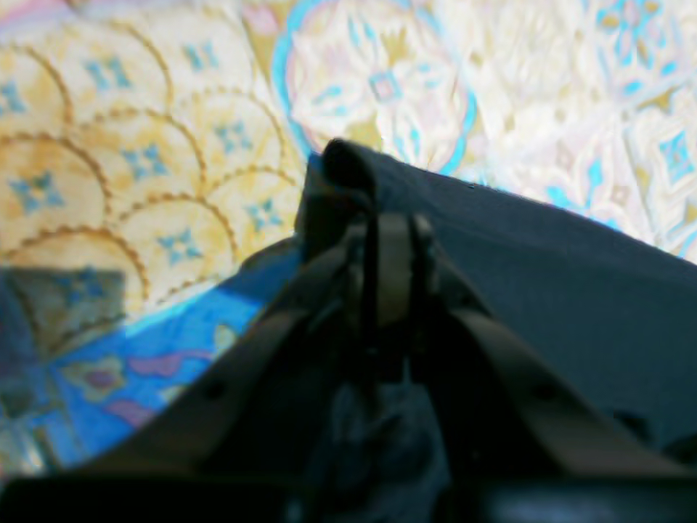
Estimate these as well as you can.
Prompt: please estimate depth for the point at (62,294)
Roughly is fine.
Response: Around 12 cm

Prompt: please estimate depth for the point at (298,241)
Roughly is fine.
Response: Around 14 cm

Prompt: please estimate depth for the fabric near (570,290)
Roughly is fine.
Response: Around 18 cm

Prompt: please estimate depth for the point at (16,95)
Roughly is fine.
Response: Around 12 cm

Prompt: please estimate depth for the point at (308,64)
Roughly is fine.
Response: Around 15 cm

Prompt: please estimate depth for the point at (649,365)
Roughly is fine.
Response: Around 19 cm

